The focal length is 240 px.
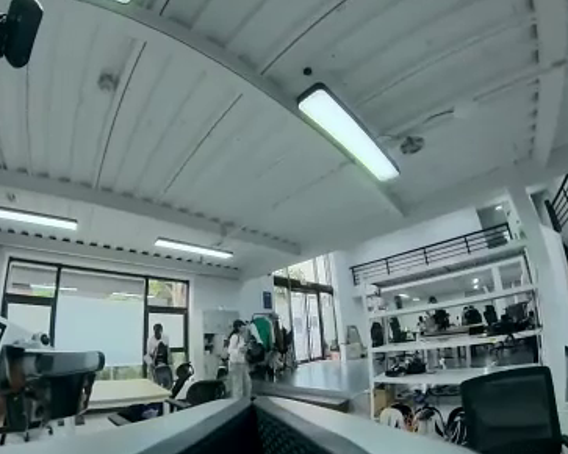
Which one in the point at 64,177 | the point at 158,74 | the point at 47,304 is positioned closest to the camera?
the point at 158,74

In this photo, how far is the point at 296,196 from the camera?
294.6 cm

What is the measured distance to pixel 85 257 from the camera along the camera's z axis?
10.642 ft

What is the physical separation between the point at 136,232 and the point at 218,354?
269.3 cm

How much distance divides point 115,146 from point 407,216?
3.539 meters

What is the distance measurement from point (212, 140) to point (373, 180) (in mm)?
1613

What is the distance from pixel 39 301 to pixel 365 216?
5.510 meters

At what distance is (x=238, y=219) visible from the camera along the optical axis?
3325mm

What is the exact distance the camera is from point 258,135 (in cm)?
202.6

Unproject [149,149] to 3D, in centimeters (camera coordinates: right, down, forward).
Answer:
(-116.2, -73.8, 192.1)

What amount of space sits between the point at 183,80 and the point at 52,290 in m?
4.025

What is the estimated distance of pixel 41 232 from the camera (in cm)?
262.2

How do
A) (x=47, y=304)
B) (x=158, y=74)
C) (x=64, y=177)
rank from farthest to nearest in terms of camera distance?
(x=47, y=304), (x=64, y=177), (x=158, y=74)

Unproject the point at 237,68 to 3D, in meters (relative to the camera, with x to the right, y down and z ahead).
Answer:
(-0.245, -0.940, 1.297)

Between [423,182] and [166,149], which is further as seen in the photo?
[423,182]

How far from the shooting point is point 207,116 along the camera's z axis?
1.760 metres

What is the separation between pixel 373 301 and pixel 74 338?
4.777 metres

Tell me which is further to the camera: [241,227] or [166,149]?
[241,227]

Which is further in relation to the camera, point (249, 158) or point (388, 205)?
point (388, 205)

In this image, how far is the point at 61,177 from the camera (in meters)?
1.879

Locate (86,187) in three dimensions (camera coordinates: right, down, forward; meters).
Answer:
(-2.089, -0.544, 2.091)

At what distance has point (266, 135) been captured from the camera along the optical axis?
202.9 centimetres

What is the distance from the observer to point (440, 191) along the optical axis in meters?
3.002
